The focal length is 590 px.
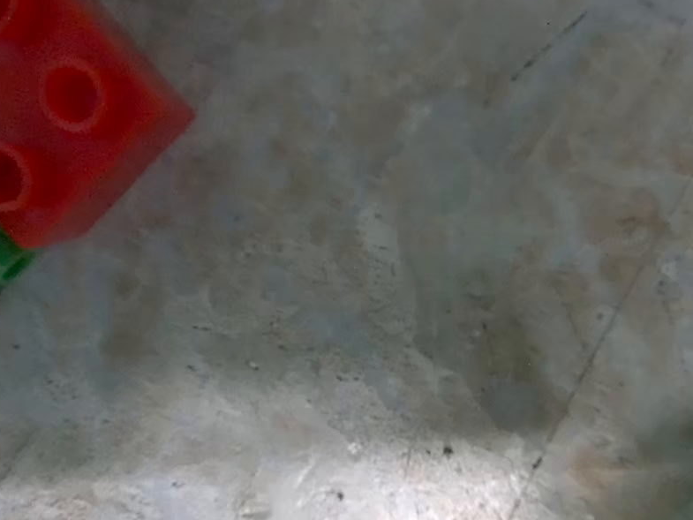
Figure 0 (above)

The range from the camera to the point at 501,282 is 11.5 cm.
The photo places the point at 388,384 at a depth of 11.8 cm.
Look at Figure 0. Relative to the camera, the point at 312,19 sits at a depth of 11.1 cm.
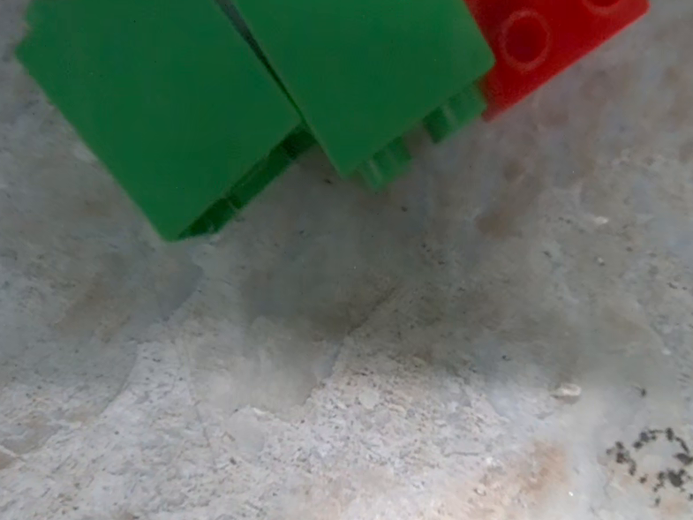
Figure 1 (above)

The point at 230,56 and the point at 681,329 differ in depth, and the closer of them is the point at 230,56.
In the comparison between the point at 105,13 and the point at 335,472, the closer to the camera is the point at 105,13.
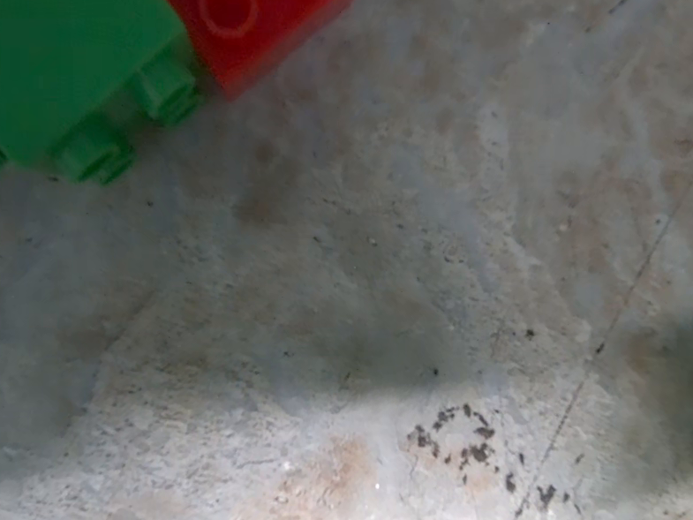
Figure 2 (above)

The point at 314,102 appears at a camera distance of 12.8 cm.
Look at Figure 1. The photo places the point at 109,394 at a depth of 14.4 cm.
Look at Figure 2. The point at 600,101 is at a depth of 13.6 cm.
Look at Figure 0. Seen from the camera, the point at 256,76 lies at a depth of 11.2 cm.
